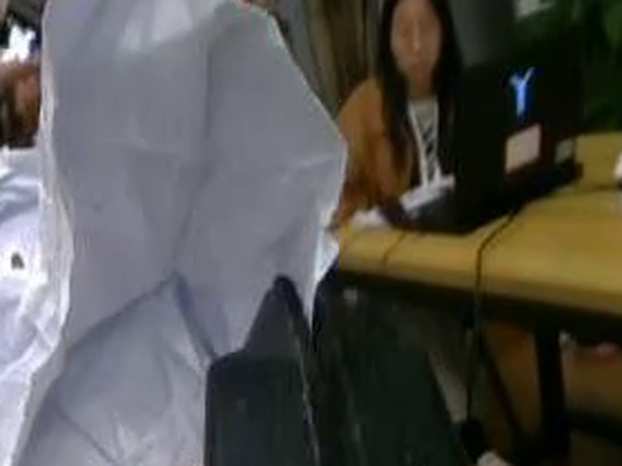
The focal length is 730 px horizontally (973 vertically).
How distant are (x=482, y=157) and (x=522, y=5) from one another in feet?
5.078

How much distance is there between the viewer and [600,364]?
2.666 m

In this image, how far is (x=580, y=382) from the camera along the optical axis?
2.625 m

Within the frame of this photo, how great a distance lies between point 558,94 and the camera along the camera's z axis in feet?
5.342

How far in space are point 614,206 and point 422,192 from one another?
1.844ft

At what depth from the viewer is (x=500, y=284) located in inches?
50.78

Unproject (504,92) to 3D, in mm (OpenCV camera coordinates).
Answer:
(386, -208, 1534)

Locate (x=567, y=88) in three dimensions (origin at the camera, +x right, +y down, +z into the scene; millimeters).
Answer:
(543, -228, 1642)

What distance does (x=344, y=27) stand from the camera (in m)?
3.682

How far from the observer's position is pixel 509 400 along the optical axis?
239.1 centimetres

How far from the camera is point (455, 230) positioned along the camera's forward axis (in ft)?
5.089

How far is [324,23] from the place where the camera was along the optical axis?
12.020ft

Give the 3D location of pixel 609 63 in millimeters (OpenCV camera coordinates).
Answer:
(936, -394, 2448)

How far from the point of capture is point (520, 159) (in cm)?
159.6
